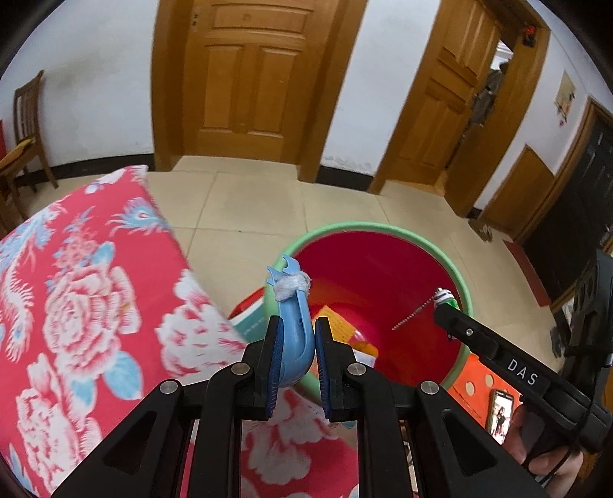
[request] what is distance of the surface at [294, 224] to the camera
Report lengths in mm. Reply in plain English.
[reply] The distance between the lens and the surface at [294, 224] is 1098 mm.
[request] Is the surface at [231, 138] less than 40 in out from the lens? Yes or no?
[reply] no
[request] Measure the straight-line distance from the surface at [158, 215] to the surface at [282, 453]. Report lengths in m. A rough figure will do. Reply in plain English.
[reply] Between the surface at [158, 215] and the surface at [282, 453], the distance is 0.26 m.
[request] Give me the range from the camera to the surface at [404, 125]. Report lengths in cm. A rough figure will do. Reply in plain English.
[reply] The range from the camera to the surface at [404, 125] is 107 cm.
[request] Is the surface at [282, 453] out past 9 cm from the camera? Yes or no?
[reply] yes
